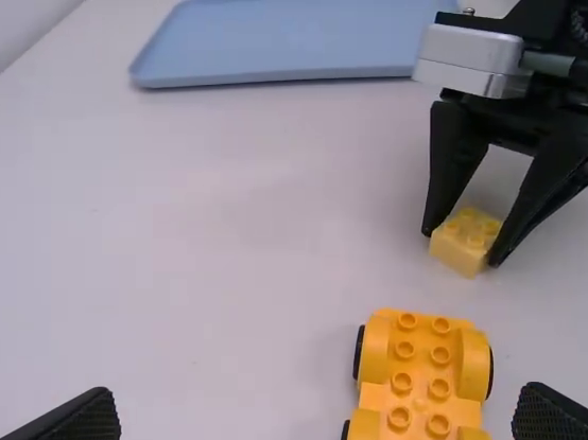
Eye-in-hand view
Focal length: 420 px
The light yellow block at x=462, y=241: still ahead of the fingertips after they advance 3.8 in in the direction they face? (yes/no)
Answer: Yes
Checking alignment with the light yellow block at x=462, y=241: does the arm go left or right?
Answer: Right
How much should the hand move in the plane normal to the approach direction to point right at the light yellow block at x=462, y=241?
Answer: 3.3 in to the right, then 0.9 in down
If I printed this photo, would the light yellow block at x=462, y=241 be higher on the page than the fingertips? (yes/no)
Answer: Yes
